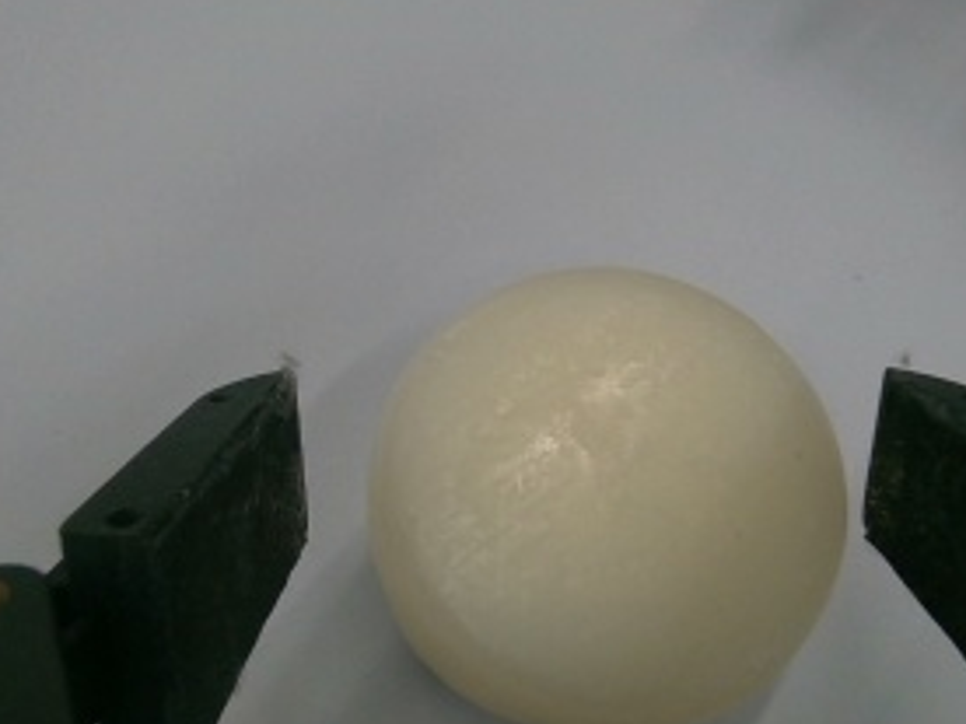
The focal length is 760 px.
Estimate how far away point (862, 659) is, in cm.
12.3
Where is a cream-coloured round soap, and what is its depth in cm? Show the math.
Pixel: (607, 494)
Edges: (372, 505), (845, 505)
Size in pixels = 845 − 372 = 473 px
True size ≈ 6.1 cm
Depth = focal length × true size ÷ size in pixels = 760 × 6.1 ÷ 473 = 9.8 cm
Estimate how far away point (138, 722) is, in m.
0.067
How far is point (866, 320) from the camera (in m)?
0.152
